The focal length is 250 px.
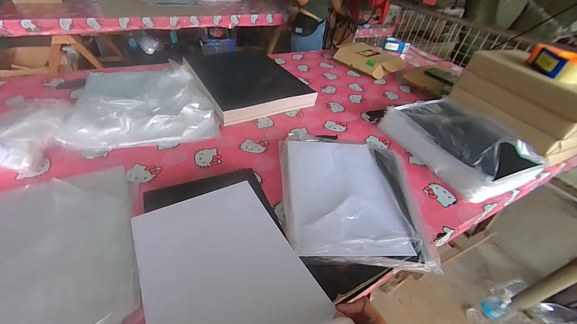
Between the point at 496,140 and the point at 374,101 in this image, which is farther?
the point at 374,101

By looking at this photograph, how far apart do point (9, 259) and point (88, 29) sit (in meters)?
1.961

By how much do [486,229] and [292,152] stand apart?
1461 mm

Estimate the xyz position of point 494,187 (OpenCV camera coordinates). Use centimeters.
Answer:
(55.8, 6.9, 68.7)

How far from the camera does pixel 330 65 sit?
4.745ft

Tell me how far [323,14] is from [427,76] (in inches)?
51.26

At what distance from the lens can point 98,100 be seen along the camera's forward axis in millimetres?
806

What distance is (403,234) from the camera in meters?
0.565

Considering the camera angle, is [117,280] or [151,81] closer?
[117,280]

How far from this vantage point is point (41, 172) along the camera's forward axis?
0.661m

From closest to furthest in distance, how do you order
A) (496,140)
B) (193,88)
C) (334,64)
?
(496,140) → (193,88) → (334,64)

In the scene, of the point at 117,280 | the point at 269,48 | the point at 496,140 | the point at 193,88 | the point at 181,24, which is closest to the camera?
the point at 117,280

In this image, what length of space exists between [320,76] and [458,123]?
0.707 metres

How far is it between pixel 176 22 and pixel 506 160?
226.6 cm

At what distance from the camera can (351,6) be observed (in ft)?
6.765

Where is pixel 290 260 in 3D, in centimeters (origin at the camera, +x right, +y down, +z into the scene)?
(0.4, 18.5, 47.7)

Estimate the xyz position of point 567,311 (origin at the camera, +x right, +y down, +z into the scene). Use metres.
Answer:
(1.646, 0.882, 1.499)

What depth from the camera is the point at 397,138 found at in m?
0.898

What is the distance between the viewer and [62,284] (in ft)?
1.483

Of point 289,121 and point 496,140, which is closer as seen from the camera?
point 496,140

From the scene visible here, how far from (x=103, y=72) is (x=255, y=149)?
0.834 metres

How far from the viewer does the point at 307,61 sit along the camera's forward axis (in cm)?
147.2

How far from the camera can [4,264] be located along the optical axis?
461 millimetres
